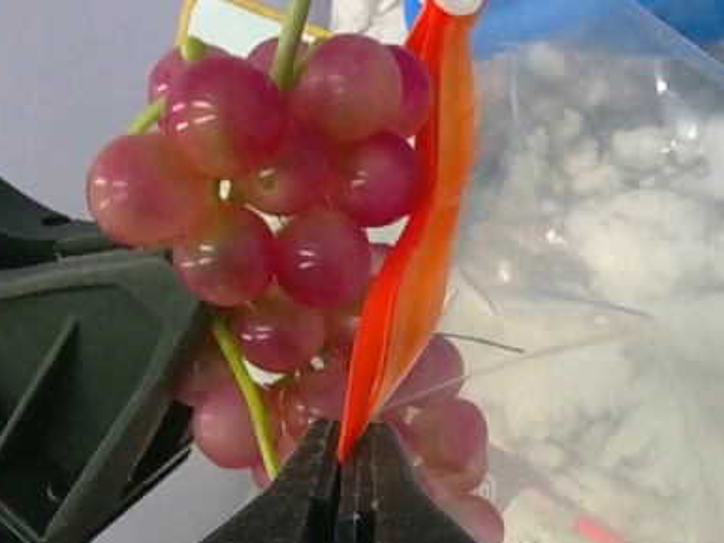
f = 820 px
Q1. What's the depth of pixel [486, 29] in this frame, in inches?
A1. roughly 13.6 in

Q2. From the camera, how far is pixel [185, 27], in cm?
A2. roughly 55.9 cm

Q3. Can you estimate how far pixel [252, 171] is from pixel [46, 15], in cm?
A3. roughly 62.8 cm

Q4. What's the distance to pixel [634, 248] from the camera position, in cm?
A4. roughly 42.3 cm

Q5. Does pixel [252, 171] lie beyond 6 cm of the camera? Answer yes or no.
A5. yes

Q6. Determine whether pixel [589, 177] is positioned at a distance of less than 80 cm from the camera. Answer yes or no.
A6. yes

